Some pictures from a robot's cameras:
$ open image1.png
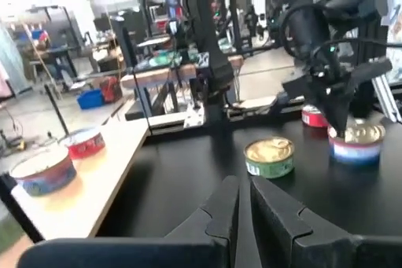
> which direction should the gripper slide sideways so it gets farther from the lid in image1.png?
right
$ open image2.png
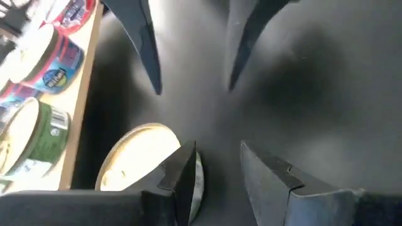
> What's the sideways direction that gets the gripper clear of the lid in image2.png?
right
